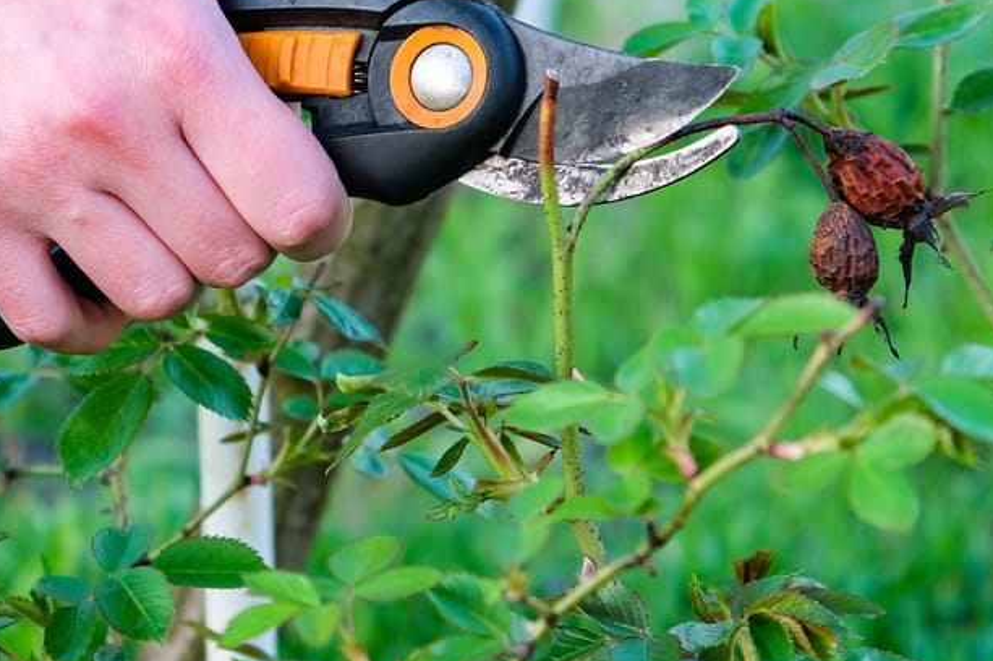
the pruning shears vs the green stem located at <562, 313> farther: The pruning shears.
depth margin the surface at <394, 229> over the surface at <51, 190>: 200 mm.
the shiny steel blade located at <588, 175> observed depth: 581 mm.
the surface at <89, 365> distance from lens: 605 mm.
